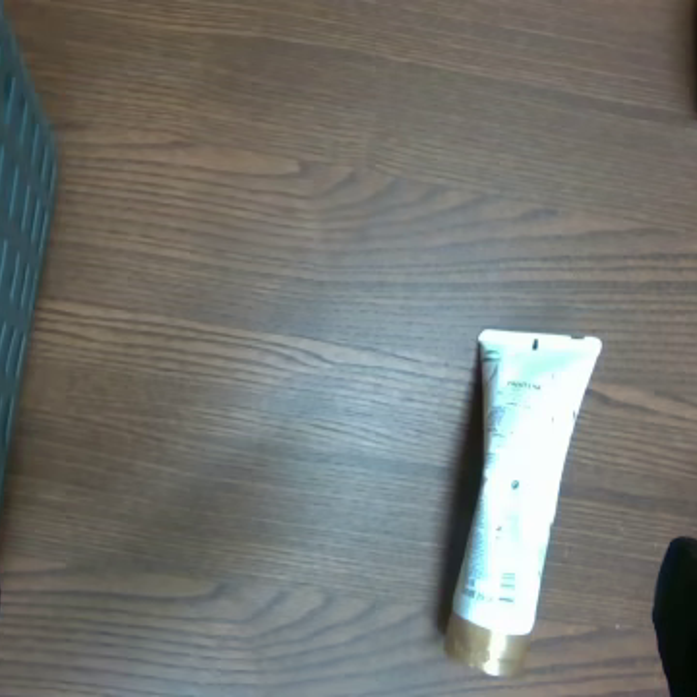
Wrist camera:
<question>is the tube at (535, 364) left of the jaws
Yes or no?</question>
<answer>no</answer>
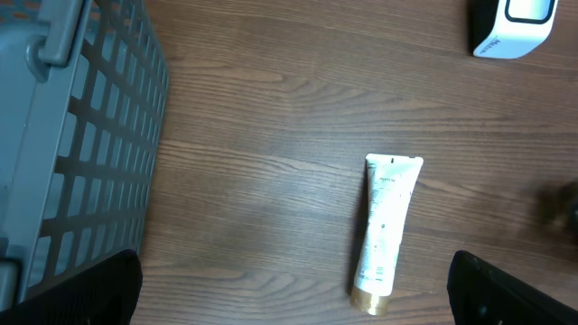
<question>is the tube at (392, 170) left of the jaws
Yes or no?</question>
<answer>no</answer>
